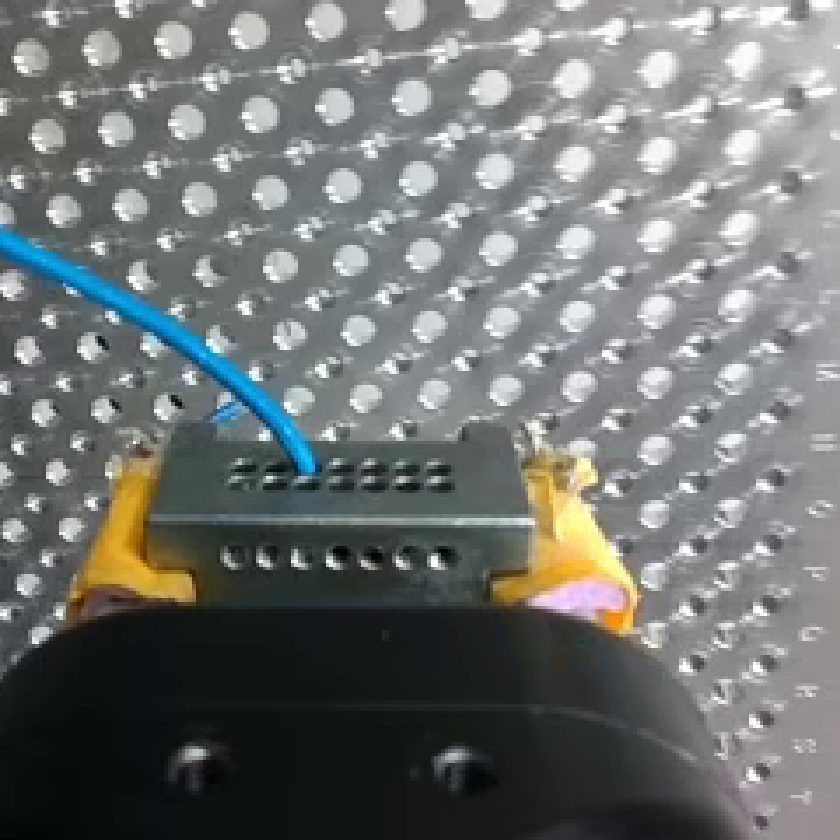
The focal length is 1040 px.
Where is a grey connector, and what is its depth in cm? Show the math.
Position in the image: (341, 495)
Endpoints: (148, 512), (530, 512)
Apparent span = 530 − 148 = 382 px
Real span ≈ 4.4 cm
Distance = focal length × real span ÷ apparent span = 1040 × 4.4 ÷ 382 = 12.0 cm
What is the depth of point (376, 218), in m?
0.285
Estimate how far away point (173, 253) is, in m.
0.298
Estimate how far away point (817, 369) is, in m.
0.280
